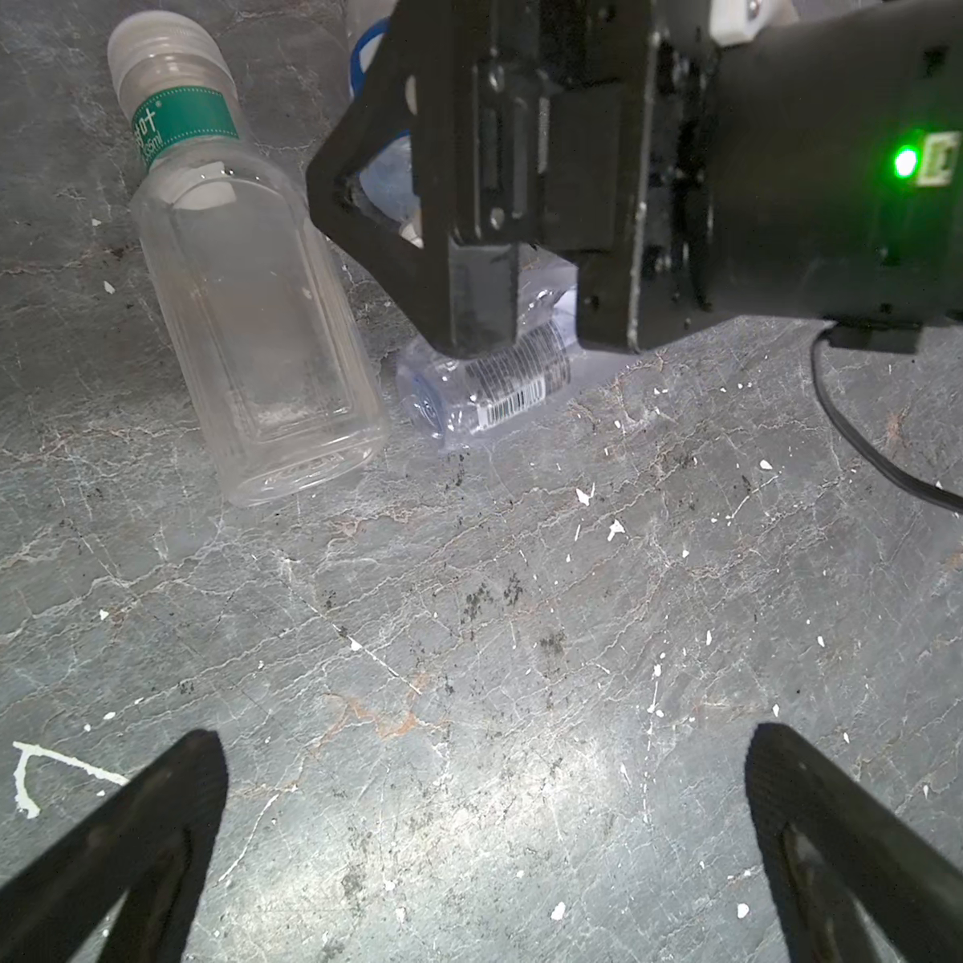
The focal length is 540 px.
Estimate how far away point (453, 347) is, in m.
0.110
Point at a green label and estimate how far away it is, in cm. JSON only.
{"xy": [176, 115], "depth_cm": 18.6}
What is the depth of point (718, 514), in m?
0.306
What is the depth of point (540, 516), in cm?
26.6
